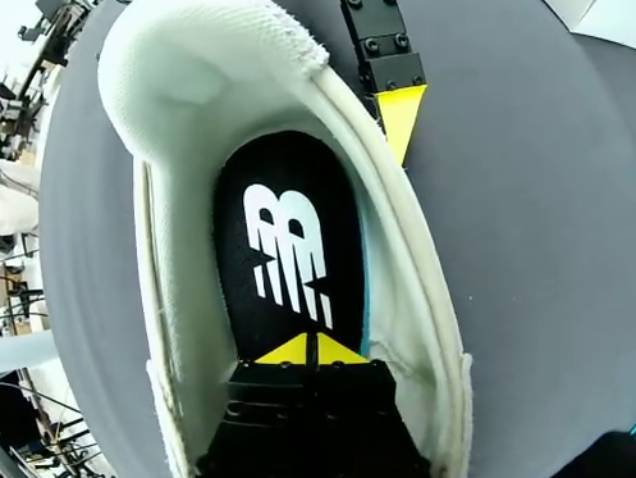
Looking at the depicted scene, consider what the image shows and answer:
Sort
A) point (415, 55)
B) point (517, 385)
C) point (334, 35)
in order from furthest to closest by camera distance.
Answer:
point (334, 35), point (517, 385), point (415, 55)

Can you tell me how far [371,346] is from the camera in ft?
0.35

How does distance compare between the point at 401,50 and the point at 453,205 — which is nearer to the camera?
the point at 401,50

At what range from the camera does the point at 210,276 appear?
0.317 feet

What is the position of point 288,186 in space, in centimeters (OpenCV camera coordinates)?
(-1.1, -2.0, 9.9)

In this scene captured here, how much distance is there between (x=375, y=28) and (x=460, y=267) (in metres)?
0.11

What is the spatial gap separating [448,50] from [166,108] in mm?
161

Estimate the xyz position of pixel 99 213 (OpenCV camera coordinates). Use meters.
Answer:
(-0.199, -0.023, 0.184)

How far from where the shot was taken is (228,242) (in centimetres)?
10.2

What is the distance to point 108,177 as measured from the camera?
183mm

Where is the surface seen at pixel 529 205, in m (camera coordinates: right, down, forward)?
(0.115, -0.018, 0.112)

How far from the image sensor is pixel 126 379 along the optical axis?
174 mm

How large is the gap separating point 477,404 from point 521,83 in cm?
19.6

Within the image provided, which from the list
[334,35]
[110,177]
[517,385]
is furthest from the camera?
[110,177]

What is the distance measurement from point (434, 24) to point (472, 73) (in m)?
0.05

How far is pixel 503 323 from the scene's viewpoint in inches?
4.49

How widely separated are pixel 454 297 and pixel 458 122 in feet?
0.31

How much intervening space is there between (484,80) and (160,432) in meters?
0.37

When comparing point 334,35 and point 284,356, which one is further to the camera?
point 334,35

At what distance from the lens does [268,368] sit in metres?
0.08

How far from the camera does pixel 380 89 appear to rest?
8.3 cm

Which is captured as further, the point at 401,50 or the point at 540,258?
the point at 540,258

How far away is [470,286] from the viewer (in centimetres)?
12.0
